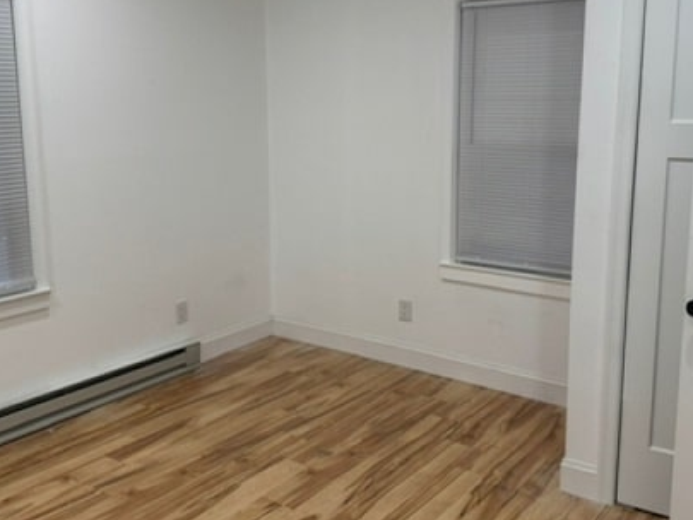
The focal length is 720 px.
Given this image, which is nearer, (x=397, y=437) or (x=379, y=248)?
(x=397, y=437)

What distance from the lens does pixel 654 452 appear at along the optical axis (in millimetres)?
2777

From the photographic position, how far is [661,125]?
2.57 meters

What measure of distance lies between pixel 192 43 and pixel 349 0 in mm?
953

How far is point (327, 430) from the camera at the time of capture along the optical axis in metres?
3.58

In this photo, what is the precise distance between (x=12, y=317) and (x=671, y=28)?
3.08 metres

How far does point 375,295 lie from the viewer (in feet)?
14.6

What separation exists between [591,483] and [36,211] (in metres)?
2.77

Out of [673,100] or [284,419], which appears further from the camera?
[284,419]

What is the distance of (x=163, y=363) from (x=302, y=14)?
225cm

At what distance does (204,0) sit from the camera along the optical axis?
417 centimetres

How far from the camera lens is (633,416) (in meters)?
2.80

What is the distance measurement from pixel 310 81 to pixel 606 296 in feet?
8.00

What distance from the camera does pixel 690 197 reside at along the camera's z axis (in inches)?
101

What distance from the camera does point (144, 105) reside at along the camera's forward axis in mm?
3916

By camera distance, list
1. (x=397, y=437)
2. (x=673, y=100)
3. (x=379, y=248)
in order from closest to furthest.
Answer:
(x=673, y=100)
(x=397, y=437)
(x=379, y=248)

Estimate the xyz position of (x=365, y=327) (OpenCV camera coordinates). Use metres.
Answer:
(0.12, 0.42, 4.54)

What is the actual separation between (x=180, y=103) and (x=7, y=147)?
3.47 ft

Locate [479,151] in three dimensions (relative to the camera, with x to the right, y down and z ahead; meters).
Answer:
(0.73, -0.59, 3.91)

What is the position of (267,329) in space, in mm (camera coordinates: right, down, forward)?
(-530, 464, 4922)

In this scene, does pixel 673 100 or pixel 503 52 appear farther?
pixel 503 52

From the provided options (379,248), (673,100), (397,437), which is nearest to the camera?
(673,100)

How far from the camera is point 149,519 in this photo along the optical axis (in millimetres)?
2851
